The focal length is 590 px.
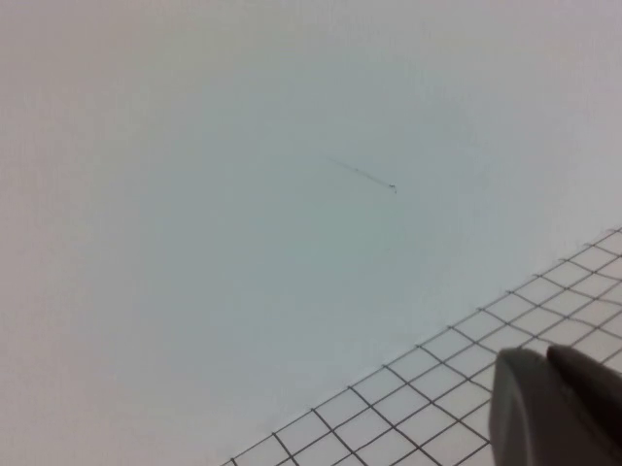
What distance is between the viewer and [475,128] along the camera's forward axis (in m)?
0.622

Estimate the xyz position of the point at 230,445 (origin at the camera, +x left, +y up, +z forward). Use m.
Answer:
(0.077, -0.207, 0.597)

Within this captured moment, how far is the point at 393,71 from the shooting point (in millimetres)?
548

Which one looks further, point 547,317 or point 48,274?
point 547,317

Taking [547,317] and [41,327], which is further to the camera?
[547,317]

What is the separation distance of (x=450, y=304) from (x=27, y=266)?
461 mm

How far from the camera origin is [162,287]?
0.506m

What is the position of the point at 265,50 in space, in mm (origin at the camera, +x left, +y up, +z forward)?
(34, 155, 481)

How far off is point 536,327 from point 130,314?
0.484m

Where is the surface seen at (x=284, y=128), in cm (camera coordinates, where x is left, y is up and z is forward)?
(2.0, 9.8, 51.3)

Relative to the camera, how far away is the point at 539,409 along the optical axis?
0.087m

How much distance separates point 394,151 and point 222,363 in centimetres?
26.6

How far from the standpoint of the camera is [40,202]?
438mm

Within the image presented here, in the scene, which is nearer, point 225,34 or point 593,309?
point 225,34

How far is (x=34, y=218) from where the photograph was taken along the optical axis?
1.443ft

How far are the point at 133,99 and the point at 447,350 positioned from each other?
1.538 ft

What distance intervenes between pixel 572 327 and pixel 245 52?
0.502m

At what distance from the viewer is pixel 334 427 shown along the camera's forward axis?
0.629m

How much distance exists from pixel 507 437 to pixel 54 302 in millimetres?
433

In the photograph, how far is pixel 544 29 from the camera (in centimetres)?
61.7

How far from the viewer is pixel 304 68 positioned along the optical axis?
50.2 centimetres
